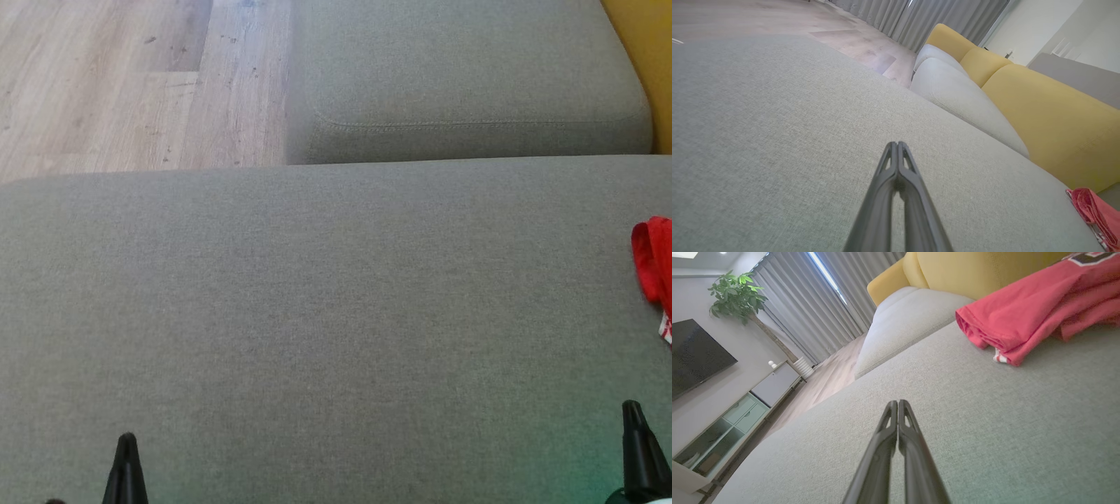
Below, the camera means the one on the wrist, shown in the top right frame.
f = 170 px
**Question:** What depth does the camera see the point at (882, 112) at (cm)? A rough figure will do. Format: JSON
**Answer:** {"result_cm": 28}

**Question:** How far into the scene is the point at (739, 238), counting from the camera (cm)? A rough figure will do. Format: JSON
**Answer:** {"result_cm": 11}

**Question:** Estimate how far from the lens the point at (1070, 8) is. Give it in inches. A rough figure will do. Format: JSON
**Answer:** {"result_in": 55}

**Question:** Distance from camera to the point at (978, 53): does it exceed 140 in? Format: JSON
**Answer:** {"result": false}

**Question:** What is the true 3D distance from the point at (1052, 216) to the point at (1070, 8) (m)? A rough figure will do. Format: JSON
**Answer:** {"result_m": 2.11}

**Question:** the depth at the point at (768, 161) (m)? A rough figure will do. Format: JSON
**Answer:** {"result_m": 0.15}

